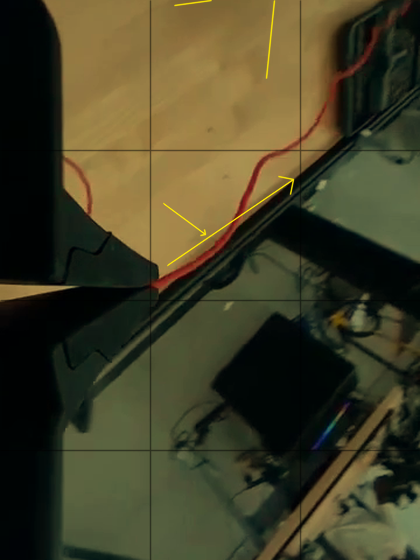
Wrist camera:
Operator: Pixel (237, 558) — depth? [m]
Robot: 4.1 m
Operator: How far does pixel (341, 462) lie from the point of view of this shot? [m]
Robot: 2.1 m
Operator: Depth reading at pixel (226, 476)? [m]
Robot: 2.9 m
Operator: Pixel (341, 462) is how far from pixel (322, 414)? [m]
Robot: 0.3 m
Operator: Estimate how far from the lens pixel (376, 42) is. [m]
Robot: 0.5 m
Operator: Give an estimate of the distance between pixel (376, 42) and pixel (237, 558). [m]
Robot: 4.8 m
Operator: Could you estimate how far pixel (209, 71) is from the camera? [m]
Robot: 0.4 m
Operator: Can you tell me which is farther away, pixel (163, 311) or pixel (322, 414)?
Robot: pixel (322, 414)
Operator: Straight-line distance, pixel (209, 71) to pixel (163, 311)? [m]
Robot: 0.3 m
